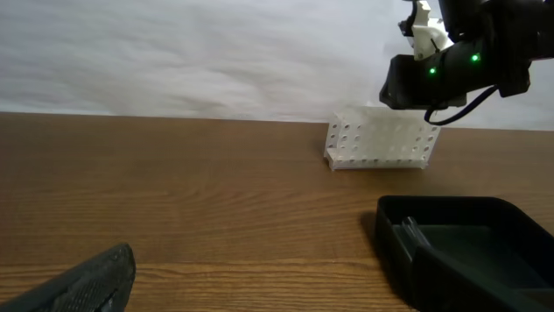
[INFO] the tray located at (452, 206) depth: 0.365 meters
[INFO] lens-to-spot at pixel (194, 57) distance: 0.557 meters
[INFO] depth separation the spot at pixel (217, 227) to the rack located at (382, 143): 0.124 meters
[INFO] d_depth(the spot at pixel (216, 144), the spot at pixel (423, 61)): 0.167 meters
